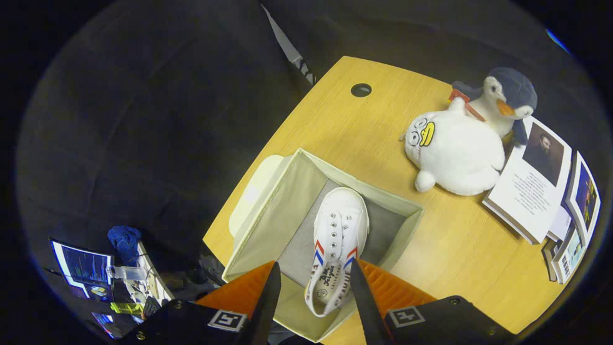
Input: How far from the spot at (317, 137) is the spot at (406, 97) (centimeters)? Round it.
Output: 27 cm.
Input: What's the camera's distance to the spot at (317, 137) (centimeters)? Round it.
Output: 52 cm.
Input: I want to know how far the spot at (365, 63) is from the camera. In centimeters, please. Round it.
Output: 57 cm.
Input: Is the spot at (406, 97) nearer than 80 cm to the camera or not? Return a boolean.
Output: True
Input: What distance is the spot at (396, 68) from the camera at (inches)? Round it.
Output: 20 in.
